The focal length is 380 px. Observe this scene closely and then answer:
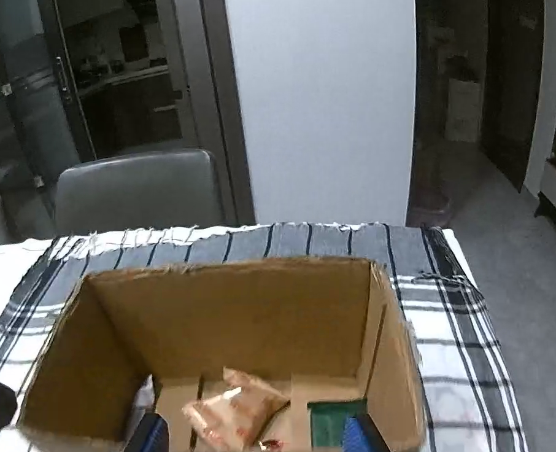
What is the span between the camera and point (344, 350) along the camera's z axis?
321 millimetres

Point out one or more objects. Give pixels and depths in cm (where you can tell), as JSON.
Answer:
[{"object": "green cracker packet", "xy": [333, 424], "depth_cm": 28.2}, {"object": "pale snack bag", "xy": [234, 409], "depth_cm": 28.9}, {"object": "open cardboard box", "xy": [243, 301], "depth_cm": 29.0}, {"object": "small wrapped candy", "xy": [270, 444]}]

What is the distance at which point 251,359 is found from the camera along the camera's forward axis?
1.081ft

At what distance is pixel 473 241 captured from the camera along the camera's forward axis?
1851 mm

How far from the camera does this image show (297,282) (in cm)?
28.0

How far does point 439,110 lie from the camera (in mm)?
3122

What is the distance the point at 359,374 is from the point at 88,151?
5.172 feet

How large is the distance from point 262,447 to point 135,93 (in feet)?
11.41

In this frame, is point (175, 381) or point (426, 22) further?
point (426, 22)

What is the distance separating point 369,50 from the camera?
3.725ft

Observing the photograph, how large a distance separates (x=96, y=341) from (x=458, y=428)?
340 millimetres

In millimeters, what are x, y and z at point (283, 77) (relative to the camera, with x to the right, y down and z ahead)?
(23, -510, 1223)

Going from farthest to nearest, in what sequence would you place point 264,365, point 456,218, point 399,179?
point 456,218 → point 399,179 → point 264,365

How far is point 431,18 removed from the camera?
9.360 feet

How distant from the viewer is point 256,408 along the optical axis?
0.971ft

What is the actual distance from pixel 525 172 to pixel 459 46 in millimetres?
1351

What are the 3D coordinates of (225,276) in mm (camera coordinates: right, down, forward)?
(-39, 37, 277)
